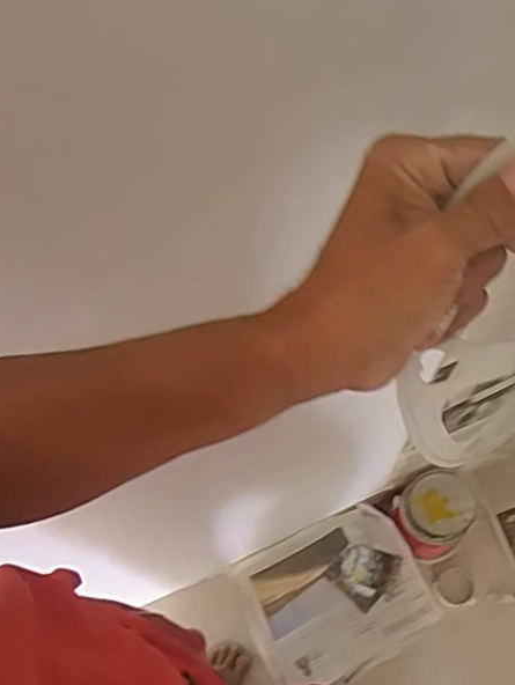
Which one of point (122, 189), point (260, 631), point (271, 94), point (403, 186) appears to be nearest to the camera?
point (403, 186)

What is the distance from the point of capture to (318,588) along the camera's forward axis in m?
1.29

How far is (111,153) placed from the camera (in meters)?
0.57

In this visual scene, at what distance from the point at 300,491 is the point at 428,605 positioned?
334mm

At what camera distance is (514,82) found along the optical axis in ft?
1.55

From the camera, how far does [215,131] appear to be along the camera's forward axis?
0.46 m

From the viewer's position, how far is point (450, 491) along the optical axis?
1.29 m

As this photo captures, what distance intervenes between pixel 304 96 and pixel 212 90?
0.06m

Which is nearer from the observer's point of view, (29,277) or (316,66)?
(316,66)

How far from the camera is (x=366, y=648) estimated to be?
1.20m

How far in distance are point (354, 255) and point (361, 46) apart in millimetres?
207

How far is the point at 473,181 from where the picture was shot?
0.29 metres

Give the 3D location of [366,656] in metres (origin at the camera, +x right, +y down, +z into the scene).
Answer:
(0.206, 0.599, 1.203)

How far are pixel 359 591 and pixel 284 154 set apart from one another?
3.287 feet

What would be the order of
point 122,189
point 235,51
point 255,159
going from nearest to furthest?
point 235,51
point 255,159
point 122,189

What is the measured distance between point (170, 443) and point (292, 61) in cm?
23.8

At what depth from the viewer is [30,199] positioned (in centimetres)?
60.6

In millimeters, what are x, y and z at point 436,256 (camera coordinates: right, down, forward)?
(71, -33, 263)

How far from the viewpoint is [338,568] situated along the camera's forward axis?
4.229ft

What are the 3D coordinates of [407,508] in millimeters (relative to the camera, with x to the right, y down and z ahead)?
(305, 337, 1308)

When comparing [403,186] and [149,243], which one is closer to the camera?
[403,186]

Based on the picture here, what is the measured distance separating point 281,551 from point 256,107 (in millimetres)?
1085
